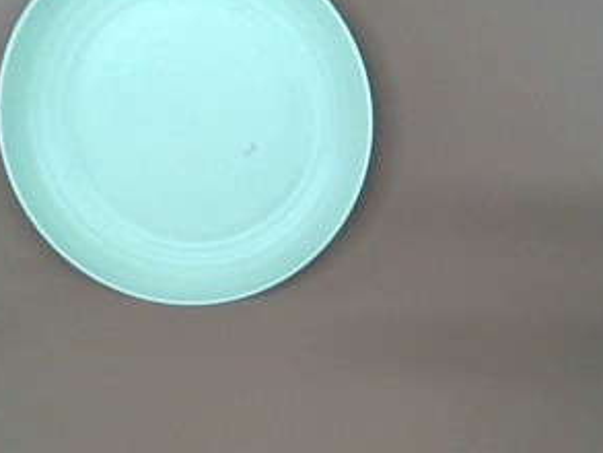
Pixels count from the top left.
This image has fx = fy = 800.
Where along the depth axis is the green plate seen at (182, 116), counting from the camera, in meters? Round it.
I'd estimate 0.50 meters.

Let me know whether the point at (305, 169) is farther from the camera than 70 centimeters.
No.

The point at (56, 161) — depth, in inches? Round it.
Depth: 20 inches.

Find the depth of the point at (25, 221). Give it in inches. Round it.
About 21 inches.

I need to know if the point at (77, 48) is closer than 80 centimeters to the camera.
Yes.

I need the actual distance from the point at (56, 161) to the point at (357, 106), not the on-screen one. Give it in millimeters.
191 millimeters

